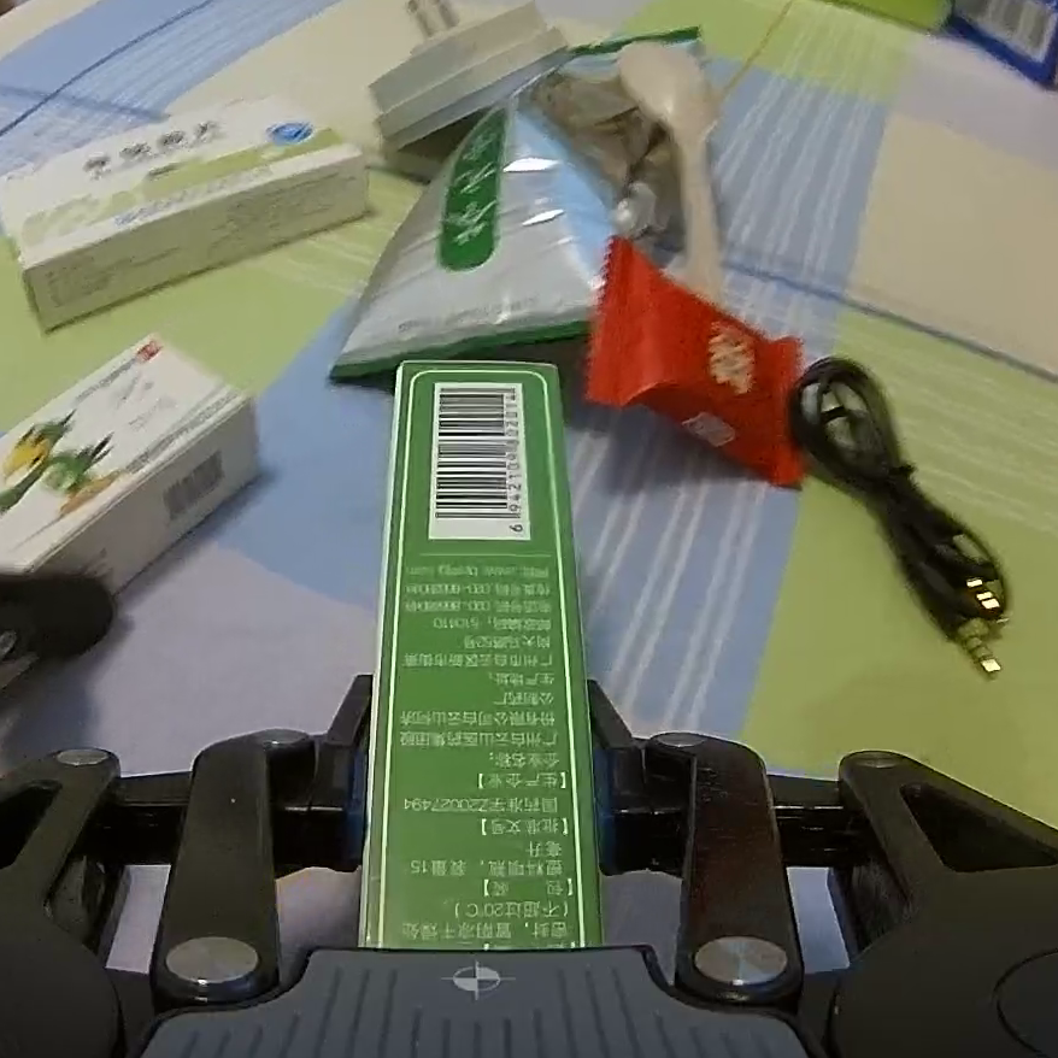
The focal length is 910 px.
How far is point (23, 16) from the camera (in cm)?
44.9
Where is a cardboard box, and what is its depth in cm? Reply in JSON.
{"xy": [146, 207], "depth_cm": 26.8}
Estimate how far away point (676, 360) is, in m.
0.213
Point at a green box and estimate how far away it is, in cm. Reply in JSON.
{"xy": [480, 850], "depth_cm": 9.7}
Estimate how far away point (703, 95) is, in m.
0.276
